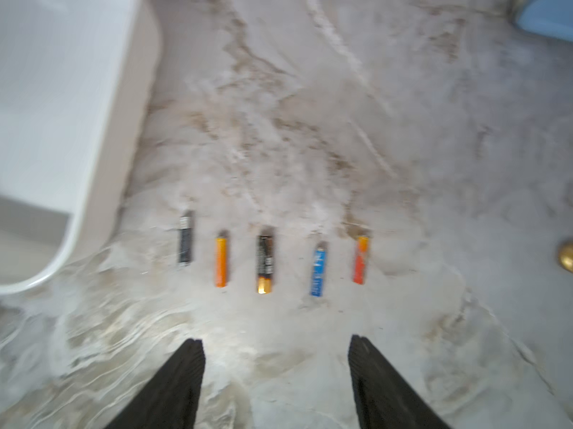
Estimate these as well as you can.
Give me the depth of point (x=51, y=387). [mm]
Around 213 mm.
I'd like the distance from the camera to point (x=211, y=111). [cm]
It's about 22.3 cm away.
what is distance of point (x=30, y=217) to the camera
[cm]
It's about 20.8 cm away.
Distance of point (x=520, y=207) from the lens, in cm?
I'd estimate 25.0 cm.
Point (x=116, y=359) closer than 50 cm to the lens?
Yep.
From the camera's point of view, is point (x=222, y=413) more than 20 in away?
Nope.
